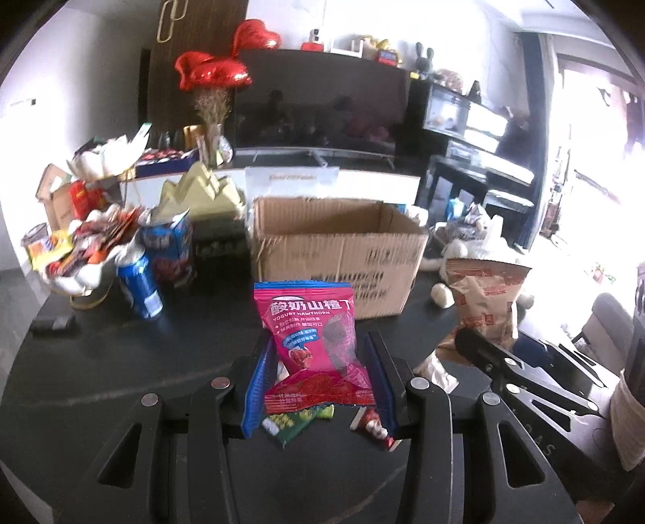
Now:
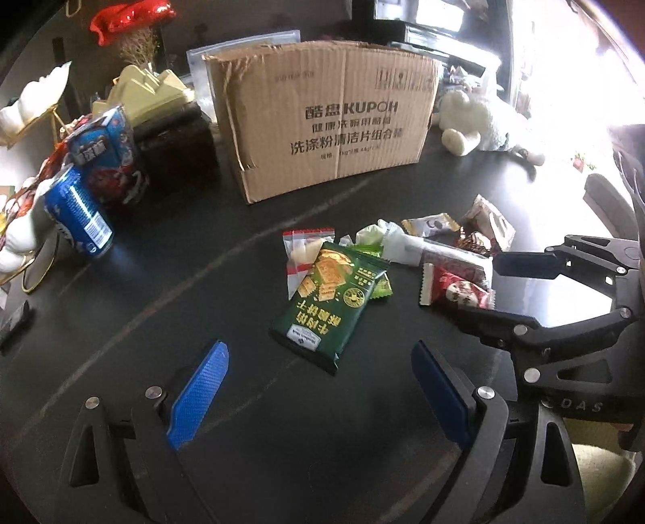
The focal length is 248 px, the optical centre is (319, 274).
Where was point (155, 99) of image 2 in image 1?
[213, 204]
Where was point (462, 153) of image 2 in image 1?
[445, 306]
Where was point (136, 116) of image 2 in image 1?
[196, 213]
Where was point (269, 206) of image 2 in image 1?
hidden
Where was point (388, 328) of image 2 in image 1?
[322, 433]
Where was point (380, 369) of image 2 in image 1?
[308, 454]
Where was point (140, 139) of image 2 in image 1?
[196, 243]
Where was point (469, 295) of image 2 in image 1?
[381, 430]
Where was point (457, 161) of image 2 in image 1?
[440, 313]
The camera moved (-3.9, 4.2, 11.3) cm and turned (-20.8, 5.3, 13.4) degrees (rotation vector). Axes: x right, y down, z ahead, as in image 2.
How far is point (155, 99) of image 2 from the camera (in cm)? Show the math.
Same point in image 1: (213, 204)
Lens distortion: too large to triangulate
Depth by eye ≈ 24.9 cm
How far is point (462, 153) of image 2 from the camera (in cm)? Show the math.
Same point in image 1: (445, 306)
Lens distortion: too large to triangulate
Depth by eye ≈ 30.7 cm
